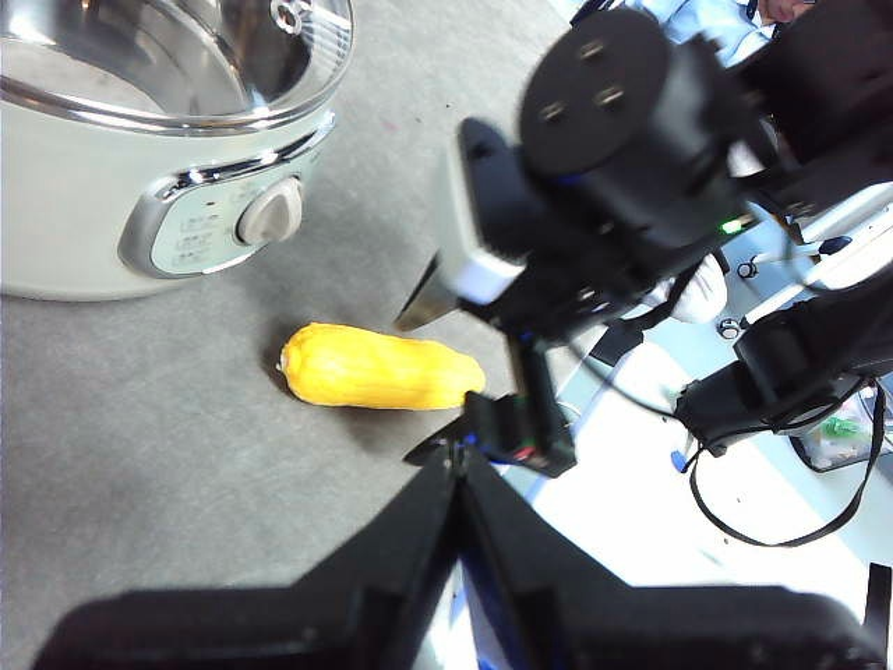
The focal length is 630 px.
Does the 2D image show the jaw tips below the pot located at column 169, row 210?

yes

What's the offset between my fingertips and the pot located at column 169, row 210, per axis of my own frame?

left 0.115 meters; up 0.030 meters; forward 0.141 meters

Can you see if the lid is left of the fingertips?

yes

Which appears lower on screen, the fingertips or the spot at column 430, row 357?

the fingertips

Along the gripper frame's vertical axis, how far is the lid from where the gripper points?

up 0.094 meters

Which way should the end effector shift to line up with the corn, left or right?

left

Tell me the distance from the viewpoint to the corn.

0.354 meters

